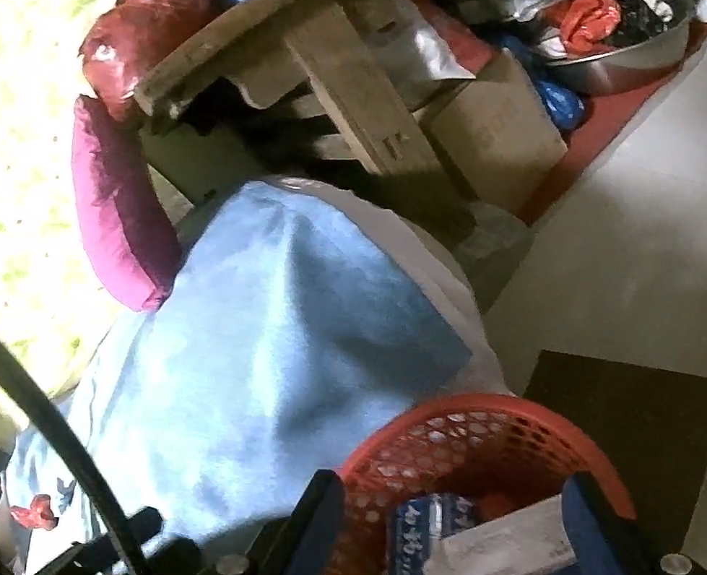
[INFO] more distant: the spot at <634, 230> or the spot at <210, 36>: The spot at <634, 230>
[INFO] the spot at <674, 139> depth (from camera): 31 in
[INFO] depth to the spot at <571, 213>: 33 in
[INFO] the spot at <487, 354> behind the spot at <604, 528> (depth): 13 in
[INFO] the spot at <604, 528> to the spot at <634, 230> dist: 32 in
